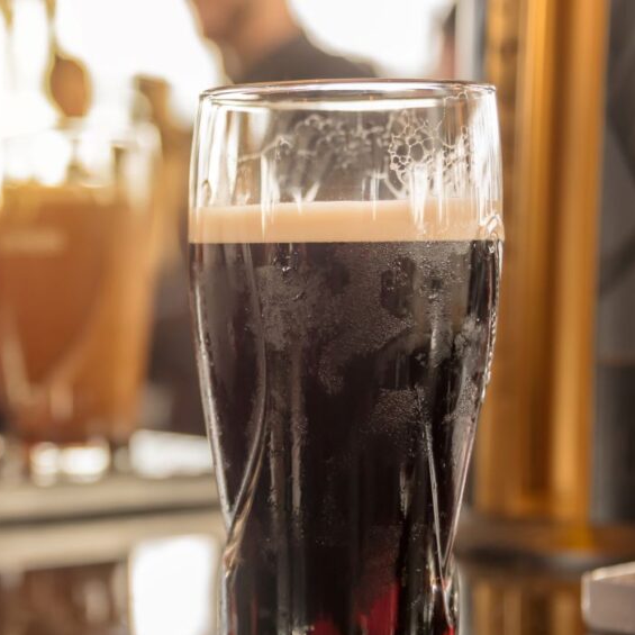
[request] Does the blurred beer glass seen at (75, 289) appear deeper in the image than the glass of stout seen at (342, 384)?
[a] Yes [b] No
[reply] [a]
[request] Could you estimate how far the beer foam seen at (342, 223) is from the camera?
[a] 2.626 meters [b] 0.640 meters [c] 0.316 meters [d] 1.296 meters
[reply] [b]
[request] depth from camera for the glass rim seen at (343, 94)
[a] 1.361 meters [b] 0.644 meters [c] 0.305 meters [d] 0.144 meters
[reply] [b]
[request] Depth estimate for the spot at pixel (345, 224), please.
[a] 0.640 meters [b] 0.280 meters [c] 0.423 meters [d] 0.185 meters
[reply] [a]
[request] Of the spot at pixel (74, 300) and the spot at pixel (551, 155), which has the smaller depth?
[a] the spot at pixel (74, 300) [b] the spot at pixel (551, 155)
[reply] [b]
